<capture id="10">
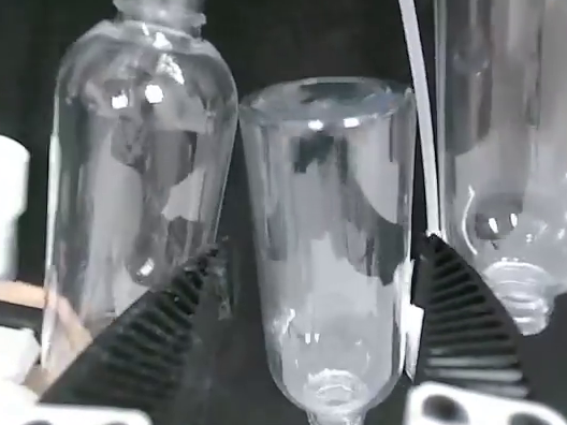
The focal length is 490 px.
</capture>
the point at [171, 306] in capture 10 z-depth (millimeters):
106
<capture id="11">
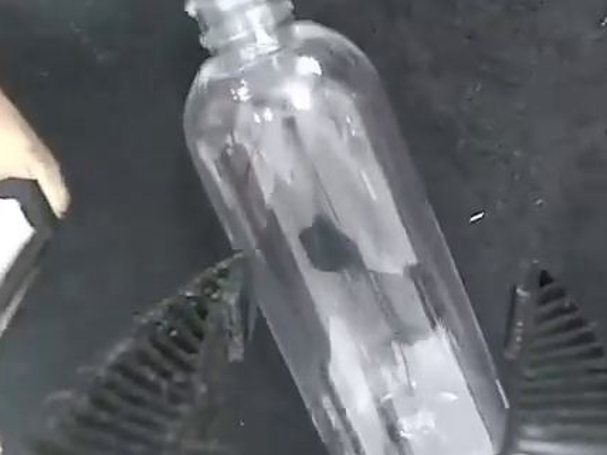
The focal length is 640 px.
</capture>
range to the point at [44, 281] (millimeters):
163
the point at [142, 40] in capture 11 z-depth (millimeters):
148
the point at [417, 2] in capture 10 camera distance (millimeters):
125
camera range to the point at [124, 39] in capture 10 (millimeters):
121
